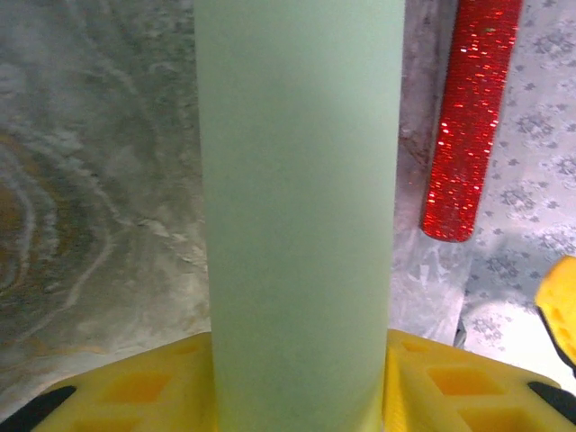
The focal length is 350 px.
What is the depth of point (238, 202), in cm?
5.4
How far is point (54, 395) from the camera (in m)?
0.06
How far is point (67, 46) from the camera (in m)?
0.08
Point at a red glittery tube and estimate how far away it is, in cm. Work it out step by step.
Location: (487, 22)
Edges: (441, 112), (497, 123)
Apparent span = √((497 - 441)² + (123 - 112)²) = 57 px
True span ≈ 3.8 cm
Depth = focal length × true span / apparent span = 350 × 3.8 / 57 = 23.3 cm
